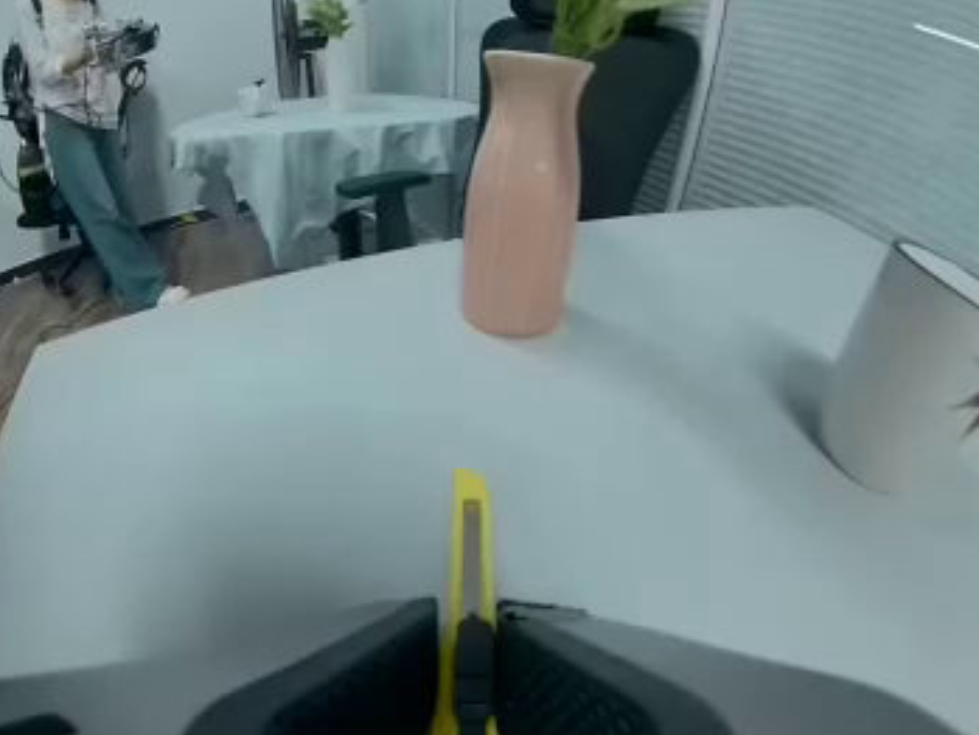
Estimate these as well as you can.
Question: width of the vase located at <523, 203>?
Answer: approximately 5.2cm

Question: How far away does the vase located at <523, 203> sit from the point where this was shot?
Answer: approximately 17.8cm

